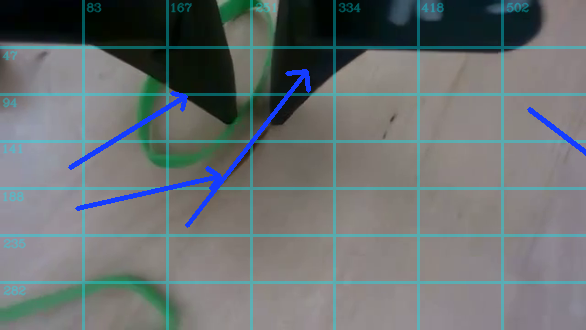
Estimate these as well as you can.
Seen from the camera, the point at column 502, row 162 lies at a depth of 9.4 centimeters.
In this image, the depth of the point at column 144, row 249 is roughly 8.4 centimeters.
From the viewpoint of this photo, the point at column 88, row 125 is 9.2 centimeters away.
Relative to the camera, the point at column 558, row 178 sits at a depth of 9.3 centimeters.
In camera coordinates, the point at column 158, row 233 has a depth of 8.6 centimeters.
